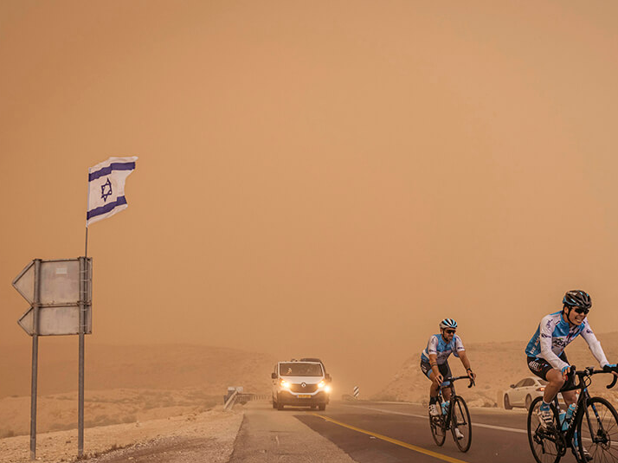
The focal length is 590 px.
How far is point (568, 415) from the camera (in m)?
6.926
